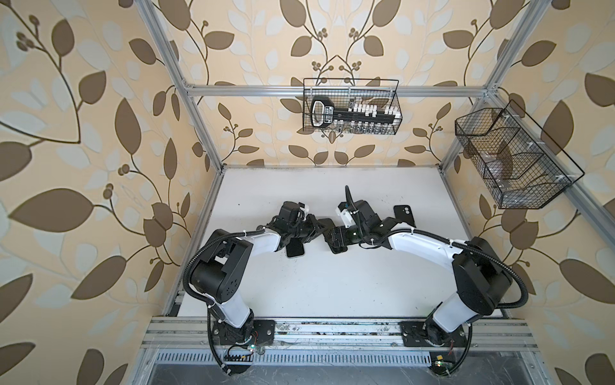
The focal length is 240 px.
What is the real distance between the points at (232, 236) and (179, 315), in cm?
50.0
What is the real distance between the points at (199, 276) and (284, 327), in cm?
42.0
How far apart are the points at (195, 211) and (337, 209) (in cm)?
65.9
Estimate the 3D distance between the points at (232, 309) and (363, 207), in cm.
43.0
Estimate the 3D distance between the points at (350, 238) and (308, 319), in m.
0.305
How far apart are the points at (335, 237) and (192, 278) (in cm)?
43.8
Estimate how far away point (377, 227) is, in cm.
66.2
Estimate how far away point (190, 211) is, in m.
1.001
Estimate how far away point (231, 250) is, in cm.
53.0
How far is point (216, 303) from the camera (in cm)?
48.9
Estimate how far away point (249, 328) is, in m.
0.670
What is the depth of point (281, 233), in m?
0.704
